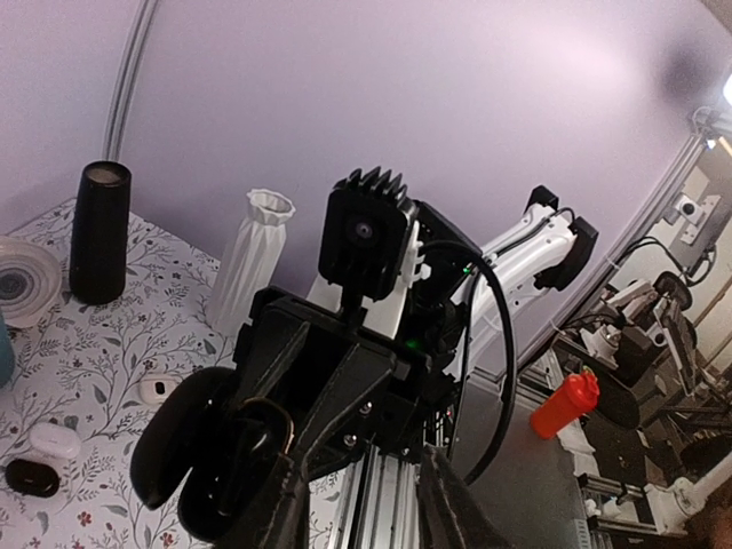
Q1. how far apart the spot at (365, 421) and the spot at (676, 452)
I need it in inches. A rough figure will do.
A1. Just about 145 in.

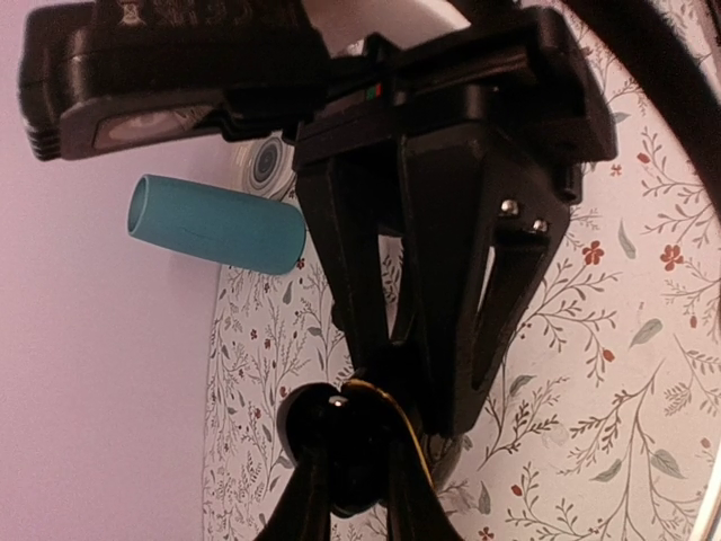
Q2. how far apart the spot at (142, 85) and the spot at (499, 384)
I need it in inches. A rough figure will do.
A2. Just about 12 in.

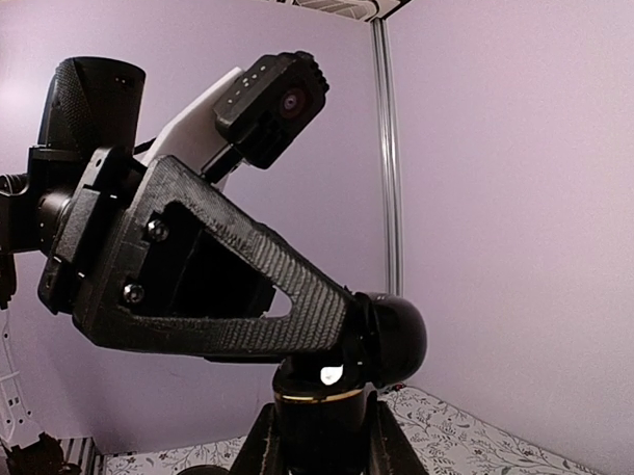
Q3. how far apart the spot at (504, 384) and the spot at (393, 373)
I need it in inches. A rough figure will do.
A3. Just about 26 in.

